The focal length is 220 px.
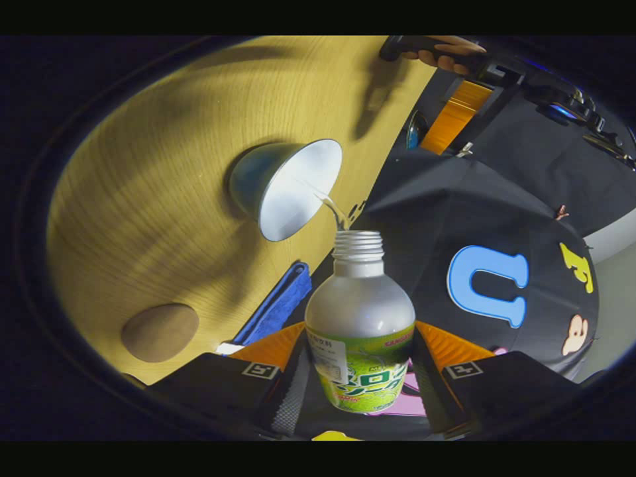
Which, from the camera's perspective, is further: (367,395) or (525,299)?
(525,299)

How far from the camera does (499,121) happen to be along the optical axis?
0.41 metres

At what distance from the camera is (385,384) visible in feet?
0.32

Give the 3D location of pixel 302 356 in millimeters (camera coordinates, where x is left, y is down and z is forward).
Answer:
(12, 72, 98)

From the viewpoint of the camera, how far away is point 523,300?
37.6 centimetres

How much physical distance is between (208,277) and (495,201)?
2.327 ft

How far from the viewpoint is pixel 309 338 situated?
0.365 feet

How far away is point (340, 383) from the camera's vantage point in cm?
10.0

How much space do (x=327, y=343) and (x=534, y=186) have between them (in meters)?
0.77

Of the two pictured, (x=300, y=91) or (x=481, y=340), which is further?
(x=481, y=340)

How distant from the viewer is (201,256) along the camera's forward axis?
0.14 m

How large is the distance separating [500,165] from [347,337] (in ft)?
2.40

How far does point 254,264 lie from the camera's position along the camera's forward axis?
0.23m

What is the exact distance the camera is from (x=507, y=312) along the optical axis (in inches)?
15.36

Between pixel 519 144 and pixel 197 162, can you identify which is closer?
pixel 197 162

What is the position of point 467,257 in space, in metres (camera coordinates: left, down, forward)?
(-0.426, 0.061, 0.494)

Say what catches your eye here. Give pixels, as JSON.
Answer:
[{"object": "teacup", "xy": [283, 188]}, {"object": "silver water bottle", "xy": [360, 317]}, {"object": "towel", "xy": [273, 308]}]

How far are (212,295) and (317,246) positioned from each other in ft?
0.85
